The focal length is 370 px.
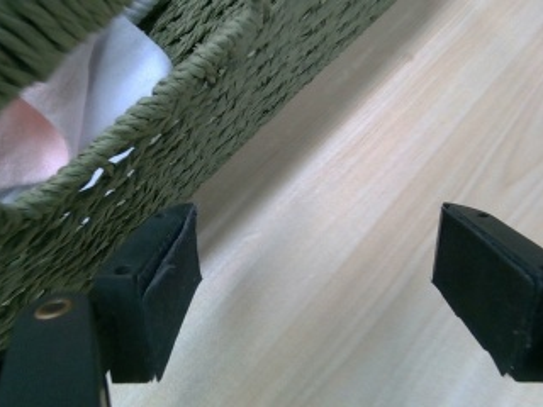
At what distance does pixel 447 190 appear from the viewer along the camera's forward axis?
0.177 metres

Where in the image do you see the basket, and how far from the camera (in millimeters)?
(202, 102), 117 millimeters

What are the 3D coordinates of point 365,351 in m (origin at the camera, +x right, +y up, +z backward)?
(0.040, -0.063, -0.156)

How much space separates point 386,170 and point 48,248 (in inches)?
5.59

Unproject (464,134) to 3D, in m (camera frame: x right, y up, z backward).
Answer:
(0.099, 0.035, -0.185)

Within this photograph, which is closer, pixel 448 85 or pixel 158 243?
pixel 158 243

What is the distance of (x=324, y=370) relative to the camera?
0.503ft

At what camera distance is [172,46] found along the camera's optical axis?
180mm

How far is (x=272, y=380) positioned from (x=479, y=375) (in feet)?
0.294

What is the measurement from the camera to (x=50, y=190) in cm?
9.2

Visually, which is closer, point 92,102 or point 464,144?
point 92,102

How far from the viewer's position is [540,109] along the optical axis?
19.1 cm

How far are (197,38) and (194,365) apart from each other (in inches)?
5.96

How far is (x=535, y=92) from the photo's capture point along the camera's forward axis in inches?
7.62

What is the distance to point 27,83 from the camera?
0.064 metres

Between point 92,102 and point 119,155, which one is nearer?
point 119,155

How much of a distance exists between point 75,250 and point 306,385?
0.339 feet

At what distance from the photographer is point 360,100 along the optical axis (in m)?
0.186
